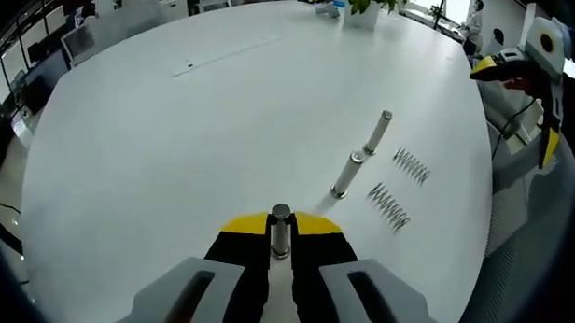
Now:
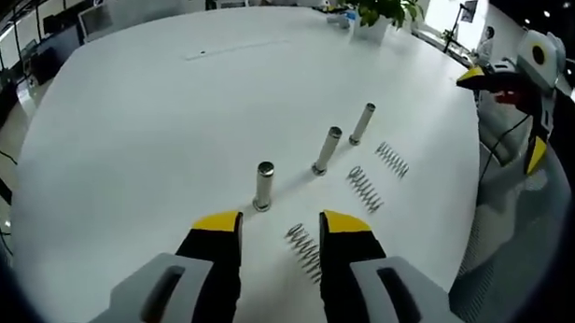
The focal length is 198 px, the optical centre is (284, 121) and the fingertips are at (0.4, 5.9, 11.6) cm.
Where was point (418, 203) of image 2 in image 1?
[440, 208]
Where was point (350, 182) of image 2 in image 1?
[372, 199]
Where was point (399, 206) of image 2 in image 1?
[421, 216]
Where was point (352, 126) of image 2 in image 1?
[364, 132]
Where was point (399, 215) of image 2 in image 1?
[422, 225]
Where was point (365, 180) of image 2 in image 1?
[388, 195]
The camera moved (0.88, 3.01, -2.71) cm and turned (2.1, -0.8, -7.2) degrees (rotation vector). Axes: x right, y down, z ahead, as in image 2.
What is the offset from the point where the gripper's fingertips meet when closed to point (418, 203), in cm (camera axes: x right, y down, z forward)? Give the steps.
Match in image 1: (440, 208)
Lens distortion: too large to triangulate
Depth by eye: about 18.0 cm
Right of the camera: about 15.9 cm
Down from the camera: about 9.7 cm
From the fingertips = (right, down, depth) - fingertips = (15.9, 9.7, 18.0) - (0.4, 5.9, 11.6) = (15.5, 3.8, 6.4) cm
Would closing now pinch that exact spot? no
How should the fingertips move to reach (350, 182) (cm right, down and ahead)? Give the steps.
Match in image 1: (372, 199)
Lens distortion: too large to triangulate
Depth by eye: about 19.9 cm
Right of the camera: about 7.1 cm
Down from the camera: about 6.6 cm
From the fingertips = (right, down, depth) - fingertips = (7.1, 6.6, 19.9) - (0.4, 5.9, 11.6) = (6.7, 0.7, 8.3) cm
Would closing now pinch that exact spot? no
